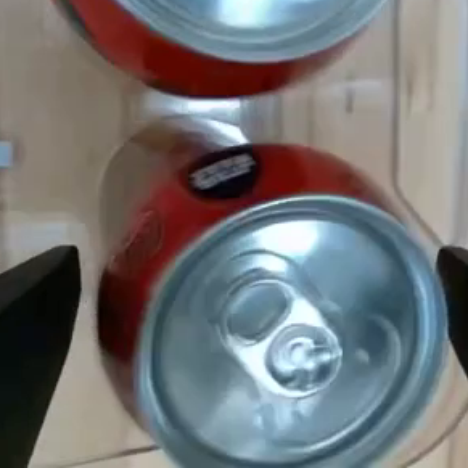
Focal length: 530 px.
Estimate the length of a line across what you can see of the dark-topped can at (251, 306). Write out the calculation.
Actual size ~ 6.1 cm
Edges: (98, 306), (444, 306)
Size in pixels = 444 - 98 = 346 px
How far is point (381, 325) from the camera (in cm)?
8.9
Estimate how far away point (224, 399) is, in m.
0.09
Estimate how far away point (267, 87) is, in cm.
8.5
